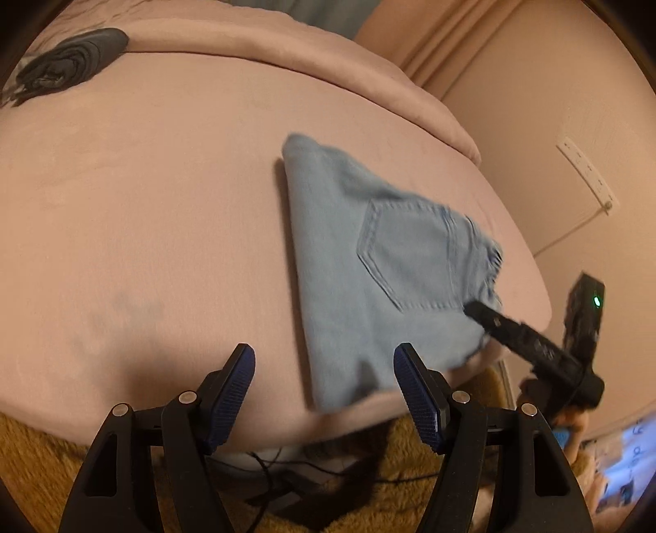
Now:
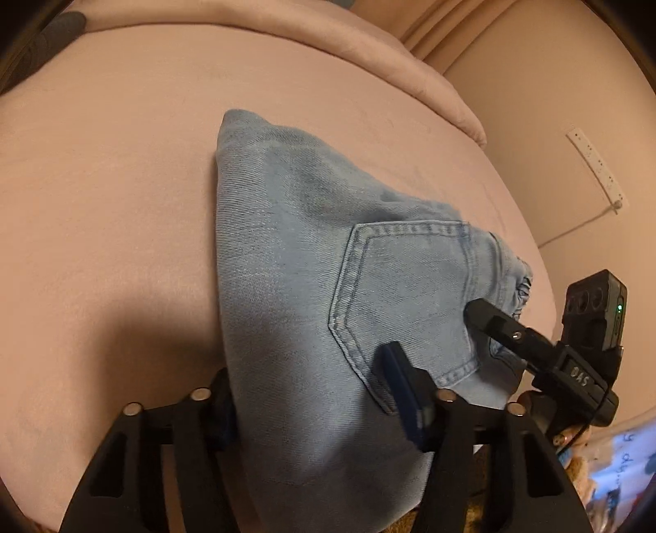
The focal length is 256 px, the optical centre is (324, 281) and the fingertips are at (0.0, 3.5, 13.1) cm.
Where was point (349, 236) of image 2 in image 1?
[368, 206]
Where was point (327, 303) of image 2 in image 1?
[356, 241]
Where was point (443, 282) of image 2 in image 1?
[430, 239]
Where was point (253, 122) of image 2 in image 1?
[309, 145]
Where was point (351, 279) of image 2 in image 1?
[371, 231]
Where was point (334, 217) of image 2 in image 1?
[359, 195]
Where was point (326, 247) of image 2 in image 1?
[355, 212]
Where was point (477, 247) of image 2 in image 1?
[455, 222]
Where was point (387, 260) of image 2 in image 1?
[392, 222]
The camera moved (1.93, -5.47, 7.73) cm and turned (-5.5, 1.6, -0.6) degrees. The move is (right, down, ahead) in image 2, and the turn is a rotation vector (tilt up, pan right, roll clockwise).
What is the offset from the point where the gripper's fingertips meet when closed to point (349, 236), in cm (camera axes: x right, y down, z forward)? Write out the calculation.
Match in image 1: (368, 206)
Lens distortion: too large to triangulate
Estimated depth ≈ 13.1 cm
Right of the camera = (x − centre x) × depth ÷ focal length = (349 − 324) × 13.1 ÷ 256 = 1.3 cm
Down from the camera = (y − centre y) × depth ÷ focal length = (236 − 281) × 13.1 ÷ 256 = -2.3 cm
From the fingertips = (right, down, depth) − fingertips = (1.3, -2.3, 13.1) − (0.0, 3.5, 13.1) = (1.3, -5.8, 0.0) cm
If I closed now, would that point be between the fingertips? no
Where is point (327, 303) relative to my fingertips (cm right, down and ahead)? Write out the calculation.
Match in image 1: (356, 241)
Lens distortion: small
Without the rotation = (356, 241) rotated by (5.5, -1.6, 0.6) degrees = (350, 216)
Parallax in y = 216 − 303 = -87 px
Pixels from centre = 216 − 281 = -65 px
Depth = (focal length × move down − pixels from centre × move ahead) ÷ parallax = (256 × (-5.47) − (-65) × 7.73) ÷ (-87) = (-1400.32 − (-502.45)) ÷ (-87) = -897.87 ÷ (-87) = 10.3 cm
Right of the camera = (x − centre x) × depth ÷ focal length = (327 − 324) × 10.3 ÷ 256 = 0.1 cm
Down from the camera = (y − centre y) × depth ÷ focal length = (303 − 281) × 10.3 ÷ 256 = 0.9 cm
From the fingertips = (right, down, depth) − fingertips = (0.1, 0.9, 10.3) − (0.0, 3.5, 13.1) = (0.1, -2.6, -2.8) cm
If I closed now, would that point be between the fingertips? no
